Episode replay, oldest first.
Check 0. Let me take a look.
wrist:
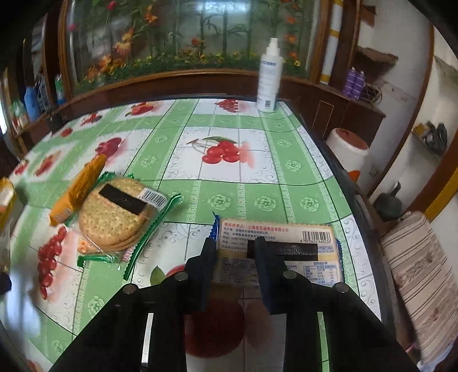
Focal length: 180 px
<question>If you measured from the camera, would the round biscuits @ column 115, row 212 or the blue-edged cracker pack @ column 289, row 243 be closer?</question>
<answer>The round biscuits.</answer>
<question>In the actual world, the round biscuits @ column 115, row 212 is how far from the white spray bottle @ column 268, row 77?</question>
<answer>34.5 centimetres.</answer>
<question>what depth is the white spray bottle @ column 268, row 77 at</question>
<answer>28.8 centimetres.</answer>
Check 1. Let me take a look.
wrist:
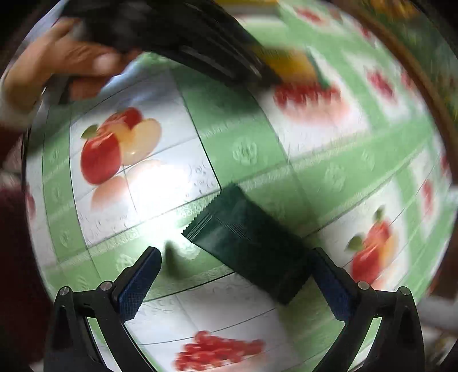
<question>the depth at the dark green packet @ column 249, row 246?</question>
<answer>15.2 centimetres.</answer>
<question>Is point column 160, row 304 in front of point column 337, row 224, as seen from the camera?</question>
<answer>Yep.</answer>
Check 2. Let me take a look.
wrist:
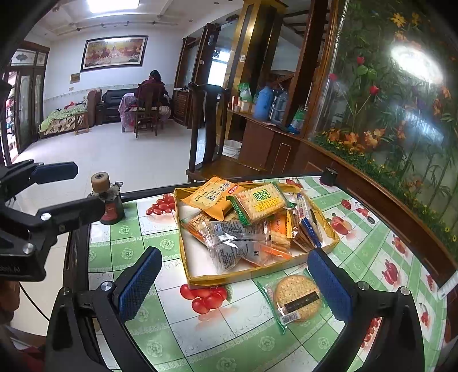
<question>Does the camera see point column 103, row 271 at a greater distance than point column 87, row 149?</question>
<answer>Nope.</answer>
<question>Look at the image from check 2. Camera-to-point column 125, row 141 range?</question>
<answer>250.0 centimetres.</answer>
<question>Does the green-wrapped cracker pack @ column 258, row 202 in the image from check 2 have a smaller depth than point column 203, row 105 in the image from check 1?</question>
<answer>Nope.</answer>
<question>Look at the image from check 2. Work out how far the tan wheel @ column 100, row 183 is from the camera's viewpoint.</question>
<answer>21.2 centimetres.</answer>
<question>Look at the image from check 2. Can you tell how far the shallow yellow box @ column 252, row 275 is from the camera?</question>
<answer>22.6 centimetres.</answer>
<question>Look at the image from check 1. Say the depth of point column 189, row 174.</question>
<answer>15.6 centimetres.</answer>
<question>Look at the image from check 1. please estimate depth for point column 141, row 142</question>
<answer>15.6 centimetres.</answer>
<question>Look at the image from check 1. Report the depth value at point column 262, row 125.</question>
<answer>16.9 centimetres.</answer>
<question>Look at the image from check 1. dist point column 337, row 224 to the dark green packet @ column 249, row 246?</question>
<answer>9.9 centimetres.</answer>
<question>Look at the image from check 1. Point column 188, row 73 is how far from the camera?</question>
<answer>16.9 centimetres.</answer>
